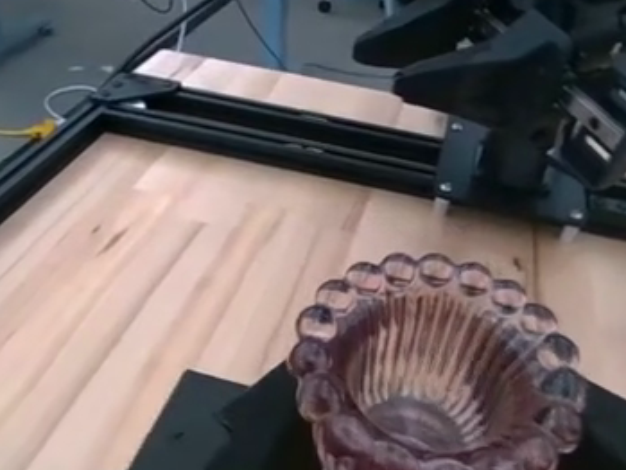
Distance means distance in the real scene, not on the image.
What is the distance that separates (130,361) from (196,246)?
0.108 m

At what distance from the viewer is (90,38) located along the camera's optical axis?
2772 mm

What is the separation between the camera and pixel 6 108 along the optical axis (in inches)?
88.66

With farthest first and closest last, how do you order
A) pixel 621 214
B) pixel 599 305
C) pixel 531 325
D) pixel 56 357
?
1. pixel 621 214
2. pixel 599 305
3. pixel 56 357
4. pixel 531 325

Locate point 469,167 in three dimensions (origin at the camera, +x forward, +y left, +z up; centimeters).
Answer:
(48.5, -13.2, 5.6)

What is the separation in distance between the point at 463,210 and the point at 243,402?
1.400 feet

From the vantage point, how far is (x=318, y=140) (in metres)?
0.543

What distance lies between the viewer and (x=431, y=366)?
0.276ft

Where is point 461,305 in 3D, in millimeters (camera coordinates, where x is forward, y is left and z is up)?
(80, -21, -10)

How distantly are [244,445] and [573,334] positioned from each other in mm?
367

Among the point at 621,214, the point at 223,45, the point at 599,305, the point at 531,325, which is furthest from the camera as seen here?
the point at 223,45

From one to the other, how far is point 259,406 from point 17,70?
9.029 ft

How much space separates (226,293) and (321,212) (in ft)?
0.372

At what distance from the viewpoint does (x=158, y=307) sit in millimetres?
384

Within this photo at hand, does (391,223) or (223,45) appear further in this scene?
(223,45)

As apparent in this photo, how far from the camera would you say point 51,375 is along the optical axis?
34.1 centimetres

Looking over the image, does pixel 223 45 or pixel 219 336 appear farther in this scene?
pixel 223 45

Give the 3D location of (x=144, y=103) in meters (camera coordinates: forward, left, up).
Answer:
(0.556, 0.153, 0.120)

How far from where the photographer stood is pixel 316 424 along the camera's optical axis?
0.070 metres

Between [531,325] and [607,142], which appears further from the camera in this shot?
[607,142]

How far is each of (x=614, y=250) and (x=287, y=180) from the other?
276 millimetres

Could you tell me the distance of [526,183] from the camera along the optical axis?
464 mm

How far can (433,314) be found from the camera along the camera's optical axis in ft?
0.265
